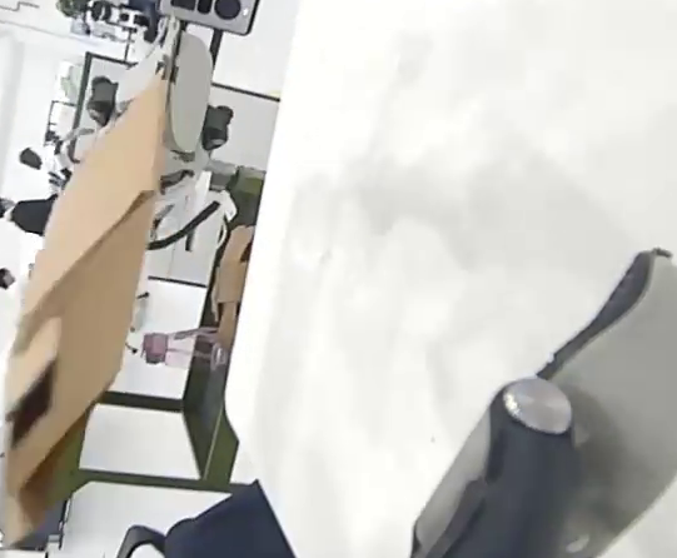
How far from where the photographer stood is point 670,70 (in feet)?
0.846

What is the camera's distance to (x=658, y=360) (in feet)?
0.286

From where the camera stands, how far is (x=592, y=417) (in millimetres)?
86

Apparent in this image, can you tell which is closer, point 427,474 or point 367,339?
point 427,474

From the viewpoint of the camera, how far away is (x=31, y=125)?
5.987m

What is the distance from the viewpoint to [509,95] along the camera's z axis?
0.346 meters

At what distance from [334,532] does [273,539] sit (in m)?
0.325

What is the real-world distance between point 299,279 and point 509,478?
1.712 ft

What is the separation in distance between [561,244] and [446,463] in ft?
0.470

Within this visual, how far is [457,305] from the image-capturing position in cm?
37.1

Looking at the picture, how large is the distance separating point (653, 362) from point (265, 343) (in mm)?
588

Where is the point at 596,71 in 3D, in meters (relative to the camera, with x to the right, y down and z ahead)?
(0.119, -0.097, 0.292)

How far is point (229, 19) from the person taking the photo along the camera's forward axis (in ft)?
1.247

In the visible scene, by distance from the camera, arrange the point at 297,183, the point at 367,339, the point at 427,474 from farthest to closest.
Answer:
the point at 297,183 → the point at 367,339 → the point at 427,474

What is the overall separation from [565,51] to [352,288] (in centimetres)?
24.3

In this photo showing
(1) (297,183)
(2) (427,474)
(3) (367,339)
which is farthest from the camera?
(1) (297,183)

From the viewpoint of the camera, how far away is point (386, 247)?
1.478 ft

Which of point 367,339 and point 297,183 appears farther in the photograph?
point 297,183

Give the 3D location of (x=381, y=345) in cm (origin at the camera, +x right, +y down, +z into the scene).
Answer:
(2.5, 4.7, 44.3)

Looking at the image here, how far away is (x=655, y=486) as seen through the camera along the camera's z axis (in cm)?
8.3

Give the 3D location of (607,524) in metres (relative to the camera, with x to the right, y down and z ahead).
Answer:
(0.034, 0.031, 0.084)

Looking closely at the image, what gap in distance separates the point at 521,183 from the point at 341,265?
20.9 cm
